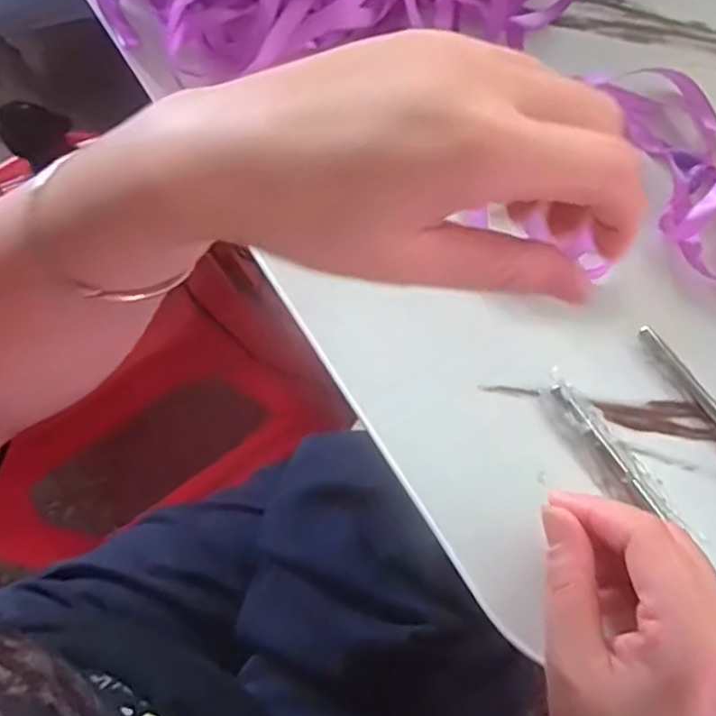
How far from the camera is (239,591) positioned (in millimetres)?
467

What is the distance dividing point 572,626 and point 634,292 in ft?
0.497

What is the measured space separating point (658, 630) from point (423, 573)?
16.6 cm

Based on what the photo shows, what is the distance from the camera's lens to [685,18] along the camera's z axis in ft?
1.190

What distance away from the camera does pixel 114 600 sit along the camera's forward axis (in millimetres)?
462

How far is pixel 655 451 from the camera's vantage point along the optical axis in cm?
30.4

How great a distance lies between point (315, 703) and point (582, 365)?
0.734ft

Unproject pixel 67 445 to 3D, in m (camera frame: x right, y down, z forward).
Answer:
(-0.247, 0.072, 0.659)

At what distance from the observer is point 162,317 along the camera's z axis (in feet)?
1.985

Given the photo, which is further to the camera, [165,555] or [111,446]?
[111,446]

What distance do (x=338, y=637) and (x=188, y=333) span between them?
12.71 inches

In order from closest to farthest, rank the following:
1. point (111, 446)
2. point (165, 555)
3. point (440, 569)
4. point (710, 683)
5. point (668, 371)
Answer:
point (710, 683), point (668, 371), point (440, 569), point (165, 555), point (111, 446)

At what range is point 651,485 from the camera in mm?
300

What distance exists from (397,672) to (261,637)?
0.298ft

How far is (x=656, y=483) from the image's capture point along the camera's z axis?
300mm

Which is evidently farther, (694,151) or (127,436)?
(127,436)

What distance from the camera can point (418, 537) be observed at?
392mm

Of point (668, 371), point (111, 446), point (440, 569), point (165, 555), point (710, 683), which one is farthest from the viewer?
point (111, 446)

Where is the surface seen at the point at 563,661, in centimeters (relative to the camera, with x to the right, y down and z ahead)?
(7.1, 10.2, 24.9)

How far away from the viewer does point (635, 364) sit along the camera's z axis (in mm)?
313

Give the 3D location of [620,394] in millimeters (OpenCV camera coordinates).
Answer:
(118, 16, 312)

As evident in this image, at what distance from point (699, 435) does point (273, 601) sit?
0.825 ft

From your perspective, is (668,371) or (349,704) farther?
(349,704)
